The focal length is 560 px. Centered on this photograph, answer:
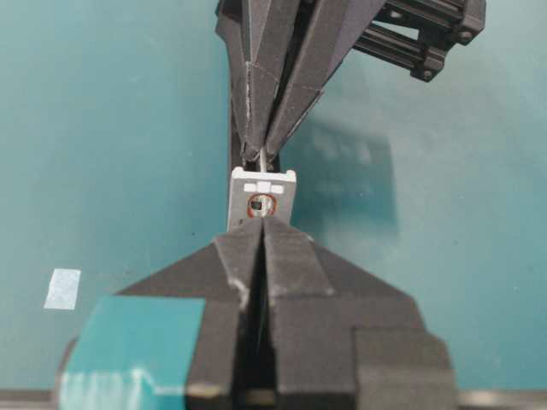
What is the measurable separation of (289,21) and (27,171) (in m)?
0.141

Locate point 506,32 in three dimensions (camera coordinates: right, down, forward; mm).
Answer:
(167, -128, 393)

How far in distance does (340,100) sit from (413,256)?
0.112 meters

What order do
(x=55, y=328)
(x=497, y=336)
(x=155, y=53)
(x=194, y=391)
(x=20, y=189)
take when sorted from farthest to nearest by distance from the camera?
(x=155, y=53) > (x=20, y=189) > (x=497, y=336) > (x=55, y=328) > (x=194, y=391)

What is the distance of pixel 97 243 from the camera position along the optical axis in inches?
8.83

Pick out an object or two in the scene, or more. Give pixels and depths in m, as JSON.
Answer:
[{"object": "silvery-white metal fitting", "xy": [263, 197], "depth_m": 0.182}]

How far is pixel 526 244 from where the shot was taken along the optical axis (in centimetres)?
25.3

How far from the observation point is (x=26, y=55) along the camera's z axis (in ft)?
1.001

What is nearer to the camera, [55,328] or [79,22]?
[55,328]

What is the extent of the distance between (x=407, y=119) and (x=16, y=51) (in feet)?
0.718

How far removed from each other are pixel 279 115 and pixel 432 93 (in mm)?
178

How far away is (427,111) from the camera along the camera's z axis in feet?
1.033

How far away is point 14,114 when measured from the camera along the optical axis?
27.1 cm

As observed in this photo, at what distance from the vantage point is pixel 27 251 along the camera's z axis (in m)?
0.218

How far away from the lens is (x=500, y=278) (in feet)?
0.779

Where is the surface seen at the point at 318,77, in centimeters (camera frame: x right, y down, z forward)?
(1.5, -4.3, 17.8)

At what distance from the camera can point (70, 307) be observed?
204 mm

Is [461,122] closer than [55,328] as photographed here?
No
